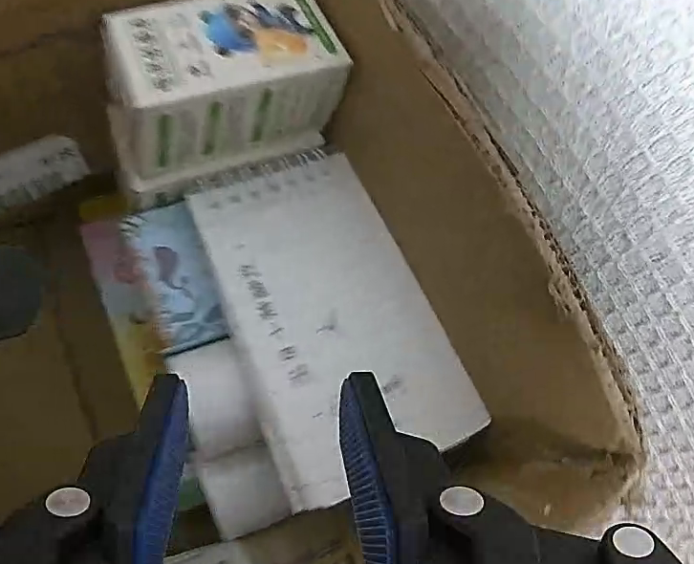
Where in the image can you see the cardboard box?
(482, 259)

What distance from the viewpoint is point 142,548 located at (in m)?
0.070

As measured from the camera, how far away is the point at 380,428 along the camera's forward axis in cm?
10.1

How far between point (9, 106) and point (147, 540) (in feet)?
0.747

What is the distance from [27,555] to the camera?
61 mm

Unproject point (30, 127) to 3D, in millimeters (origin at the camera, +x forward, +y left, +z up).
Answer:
(242, 149, 72)

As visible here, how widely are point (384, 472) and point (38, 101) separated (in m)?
0.231

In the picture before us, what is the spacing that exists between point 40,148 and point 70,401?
142 mm

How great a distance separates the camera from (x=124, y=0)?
0.205 metres

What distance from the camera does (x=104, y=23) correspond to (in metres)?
0.196

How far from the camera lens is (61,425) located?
29.5 cm

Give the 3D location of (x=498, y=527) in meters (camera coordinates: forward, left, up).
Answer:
(0.077, -0.023, -0.035)

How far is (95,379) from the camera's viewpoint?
12.05 inches

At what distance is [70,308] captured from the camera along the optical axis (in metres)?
0.313
